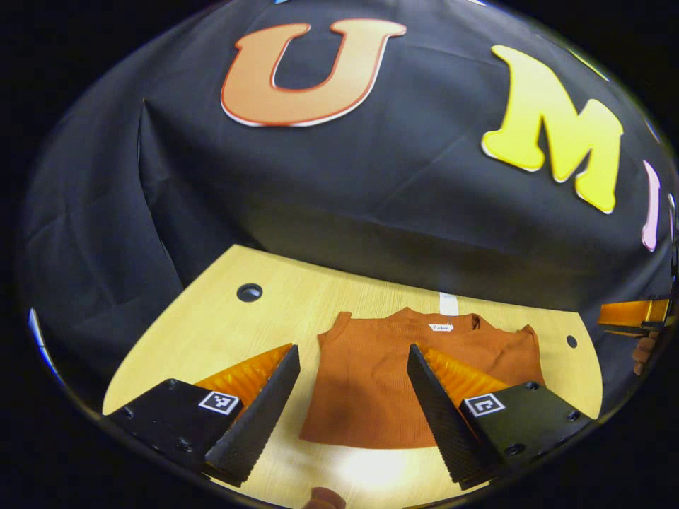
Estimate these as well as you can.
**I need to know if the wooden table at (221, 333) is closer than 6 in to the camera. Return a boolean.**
False

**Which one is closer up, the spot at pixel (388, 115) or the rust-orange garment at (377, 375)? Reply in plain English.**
Should be the spot at pixel (388, 115).

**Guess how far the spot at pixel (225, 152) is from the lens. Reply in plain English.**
The depth is 12.4 in.

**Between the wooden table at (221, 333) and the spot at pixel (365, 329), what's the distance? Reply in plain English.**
Roughly 9.7 in.

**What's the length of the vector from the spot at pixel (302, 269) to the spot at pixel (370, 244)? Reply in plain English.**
Approximately 6.9 in.

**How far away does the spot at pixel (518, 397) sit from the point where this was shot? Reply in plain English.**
2.1 in.

